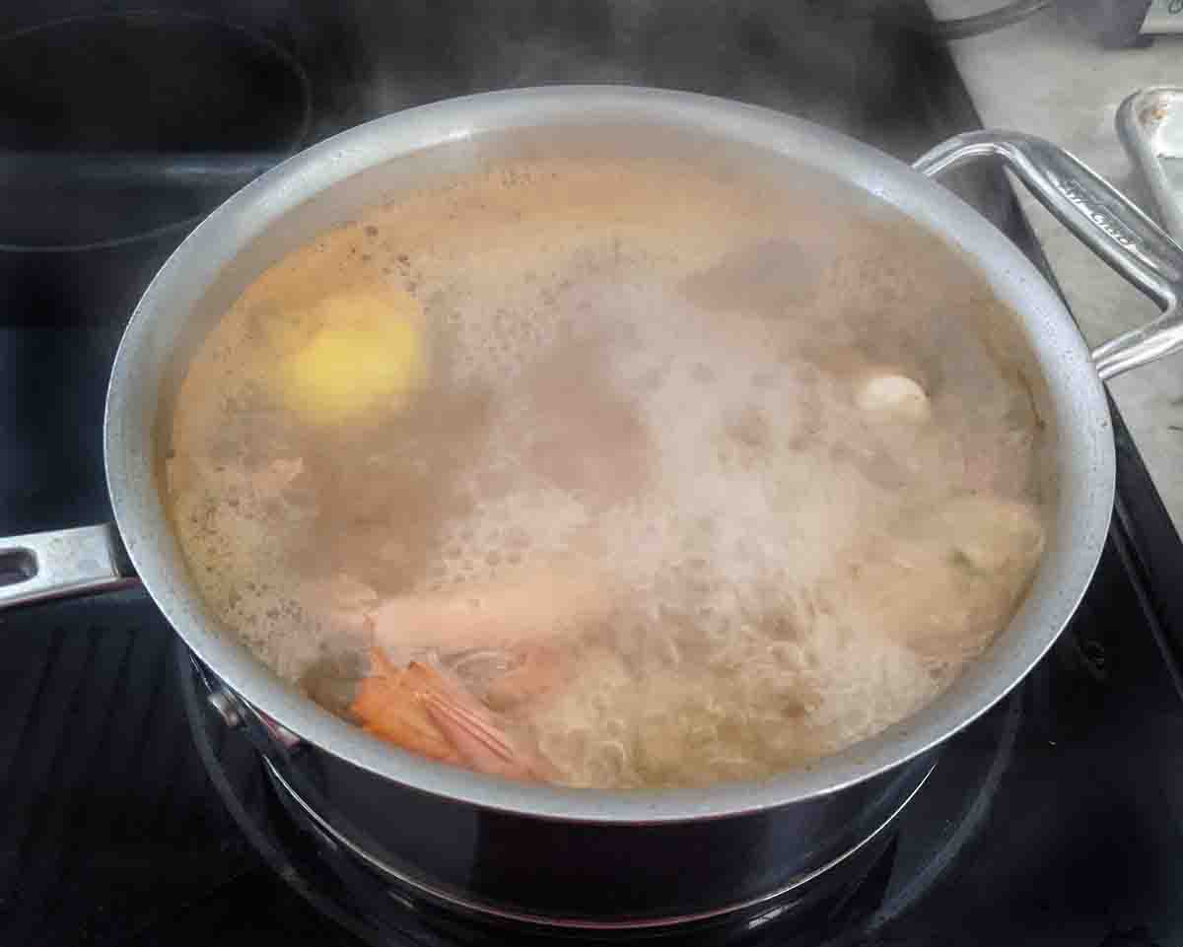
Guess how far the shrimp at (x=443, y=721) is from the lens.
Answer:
465 mm
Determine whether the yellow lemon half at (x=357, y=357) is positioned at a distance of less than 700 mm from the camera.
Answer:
yes
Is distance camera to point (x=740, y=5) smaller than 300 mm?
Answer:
no
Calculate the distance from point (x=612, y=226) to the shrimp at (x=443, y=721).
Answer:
205 mm
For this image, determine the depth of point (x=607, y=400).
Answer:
555 mm
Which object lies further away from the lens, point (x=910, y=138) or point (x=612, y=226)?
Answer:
point (x=910, y=138)
